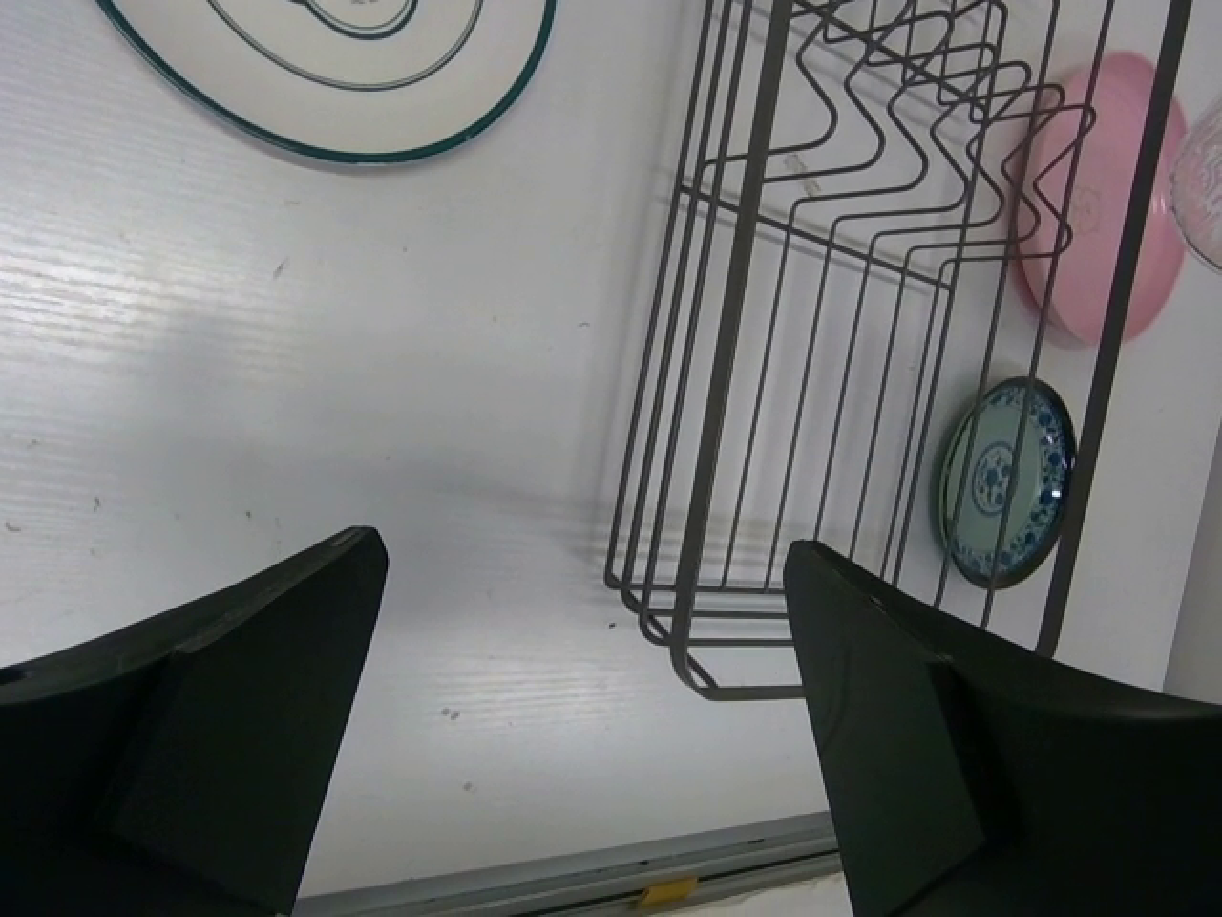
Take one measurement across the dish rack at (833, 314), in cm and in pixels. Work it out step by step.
True size ≈ 24.9 cm
Edge pixels: (653, 297), (1112, 379)
Size in pixels = √((1112 − 653)² + (379 − 297)²) = 466 px
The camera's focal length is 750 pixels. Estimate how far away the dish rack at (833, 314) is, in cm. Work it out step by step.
Distance = focal length × true size ÷ size in pixels = 750 × 24.9 ÷ 466 = 40.1 cm
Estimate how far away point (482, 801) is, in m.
0.369
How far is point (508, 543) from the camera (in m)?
0.357
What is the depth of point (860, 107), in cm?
42.3
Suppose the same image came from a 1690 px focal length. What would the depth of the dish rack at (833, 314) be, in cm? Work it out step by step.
Distance = focal length × true size ÷ size in pixels = 1690 × 24.9 ÷ 466 = 90.3 cm
